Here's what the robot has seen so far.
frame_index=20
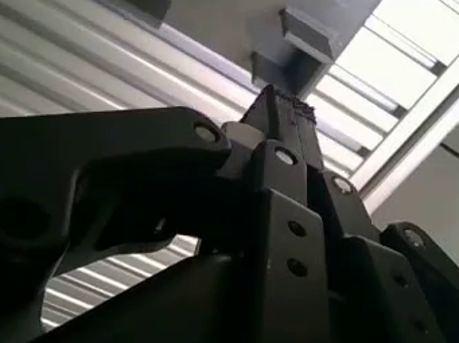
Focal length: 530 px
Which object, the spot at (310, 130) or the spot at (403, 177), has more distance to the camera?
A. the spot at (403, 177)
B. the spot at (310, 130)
A.
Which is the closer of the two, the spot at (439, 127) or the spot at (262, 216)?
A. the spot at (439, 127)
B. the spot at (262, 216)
B.
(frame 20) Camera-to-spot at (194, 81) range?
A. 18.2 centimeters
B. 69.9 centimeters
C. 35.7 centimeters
C.
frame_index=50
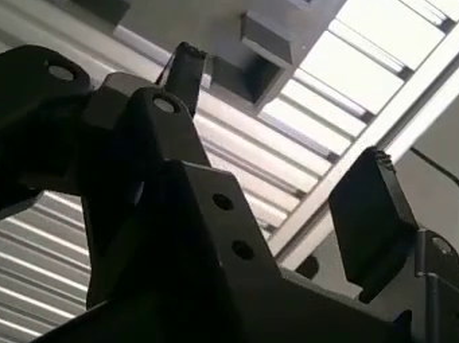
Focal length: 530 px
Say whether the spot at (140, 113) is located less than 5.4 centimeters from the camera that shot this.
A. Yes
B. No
B.
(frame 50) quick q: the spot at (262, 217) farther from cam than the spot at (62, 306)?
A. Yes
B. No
B.
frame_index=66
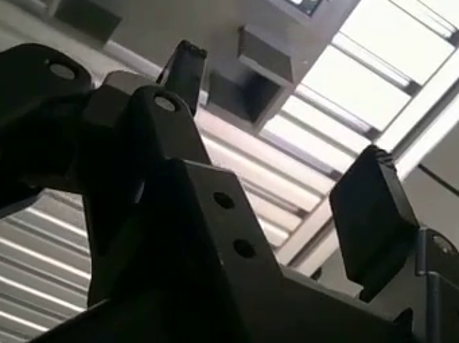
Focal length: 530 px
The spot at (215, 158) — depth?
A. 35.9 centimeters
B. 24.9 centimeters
A.
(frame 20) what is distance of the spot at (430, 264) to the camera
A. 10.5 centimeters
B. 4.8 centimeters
A.
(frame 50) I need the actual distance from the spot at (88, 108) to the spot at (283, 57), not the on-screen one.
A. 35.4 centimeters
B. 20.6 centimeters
B.
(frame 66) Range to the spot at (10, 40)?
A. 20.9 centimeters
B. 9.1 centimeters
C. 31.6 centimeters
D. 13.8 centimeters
C.
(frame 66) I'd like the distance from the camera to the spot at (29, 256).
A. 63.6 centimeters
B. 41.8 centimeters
B.
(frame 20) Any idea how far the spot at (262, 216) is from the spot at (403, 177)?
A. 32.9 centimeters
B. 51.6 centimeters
A.
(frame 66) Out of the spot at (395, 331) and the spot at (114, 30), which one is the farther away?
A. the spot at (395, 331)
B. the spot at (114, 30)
B.
